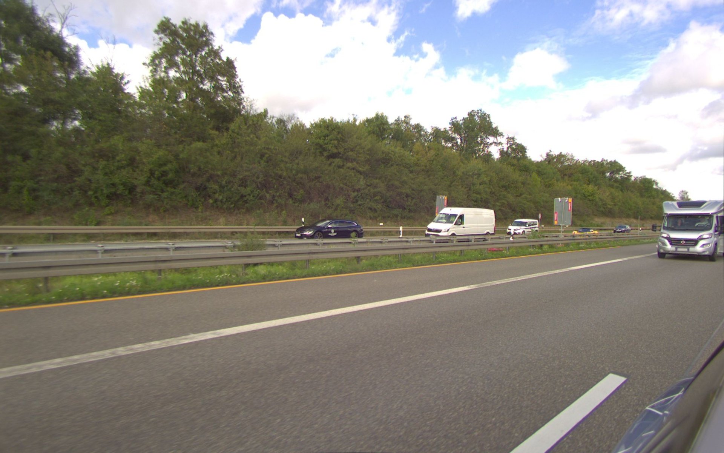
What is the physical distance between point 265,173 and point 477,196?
2839cm

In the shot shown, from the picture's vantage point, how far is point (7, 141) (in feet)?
67.9

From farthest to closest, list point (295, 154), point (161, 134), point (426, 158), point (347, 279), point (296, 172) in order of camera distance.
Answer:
1. point (426, 158)
2. point (295, 154)
3. point (296, 172)
4. point (161, 134)
5. point (347, 279)

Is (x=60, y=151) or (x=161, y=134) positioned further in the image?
(x=161, y=134)

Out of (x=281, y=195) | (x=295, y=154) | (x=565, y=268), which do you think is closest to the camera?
(x=565, y=268)

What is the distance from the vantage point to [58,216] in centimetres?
1974

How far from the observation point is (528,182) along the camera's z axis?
61851mm

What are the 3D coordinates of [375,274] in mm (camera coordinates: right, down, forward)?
(517, 1451, 10749)

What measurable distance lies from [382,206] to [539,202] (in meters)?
34.5

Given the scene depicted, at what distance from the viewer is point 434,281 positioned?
9.46 metres

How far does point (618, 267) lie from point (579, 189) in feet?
238

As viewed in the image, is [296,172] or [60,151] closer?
[60,151]

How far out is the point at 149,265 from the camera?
8074mm

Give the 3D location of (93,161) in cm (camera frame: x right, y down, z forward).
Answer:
(-1508, -337, 2142)

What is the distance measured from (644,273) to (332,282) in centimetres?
971

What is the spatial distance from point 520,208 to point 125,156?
159 ft

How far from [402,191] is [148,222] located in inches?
938

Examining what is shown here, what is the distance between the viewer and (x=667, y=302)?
721cm

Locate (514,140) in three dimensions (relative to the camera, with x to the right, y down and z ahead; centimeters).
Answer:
(3133, -1556, 7461)

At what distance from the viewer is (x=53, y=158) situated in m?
20.6

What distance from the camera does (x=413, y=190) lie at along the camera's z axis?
39.0 metres

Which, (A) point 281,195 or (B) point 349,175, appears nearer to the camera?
(A) point 281,195

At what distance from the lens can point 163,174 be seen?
24.7m
